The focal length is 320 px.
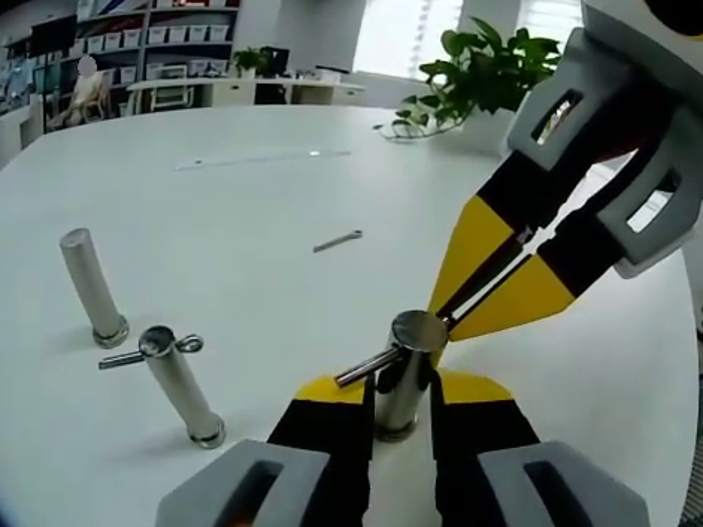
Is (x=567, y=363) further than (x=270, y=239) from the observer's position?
No

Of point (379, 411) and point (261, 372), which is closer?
point (379, 411)

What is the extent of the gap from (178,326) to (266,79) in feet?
10.411

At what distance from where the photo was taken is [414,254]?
26.6 centimetres

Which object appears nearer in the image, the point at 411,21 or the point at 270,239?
the point at 270,239

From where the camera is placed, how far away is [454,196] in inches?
15.81

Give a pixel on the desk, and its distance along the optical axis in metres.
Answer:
(273, 199), 0.324 metres

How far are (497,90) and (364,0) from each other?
4.064 metres

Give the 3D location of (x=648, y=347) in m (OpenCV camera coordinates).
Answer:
(0.248, 0.082, 0.174)

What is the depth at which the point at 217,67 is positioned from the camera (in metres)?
3.840

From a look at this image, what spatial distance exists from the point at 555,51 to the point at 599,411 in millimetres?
769

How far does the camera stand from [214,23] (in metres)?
3.404

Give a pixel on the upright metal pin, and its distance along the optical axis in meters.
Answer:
(409, 344), 0.101 meters

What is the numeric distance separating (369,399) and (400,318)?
0.105ft

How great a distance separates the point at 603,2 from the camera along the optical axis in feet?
0.153

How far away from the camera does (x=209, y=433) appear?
0.365 ft

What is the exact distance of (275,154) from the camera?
0.463 m

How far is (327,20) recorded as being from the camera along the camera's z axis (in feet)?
12.790

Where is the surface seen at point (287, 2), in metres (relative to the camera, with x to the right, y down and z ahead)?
(-1.261, -4.206, 3.818)

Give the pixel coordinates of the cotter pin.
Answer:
[364, 366]
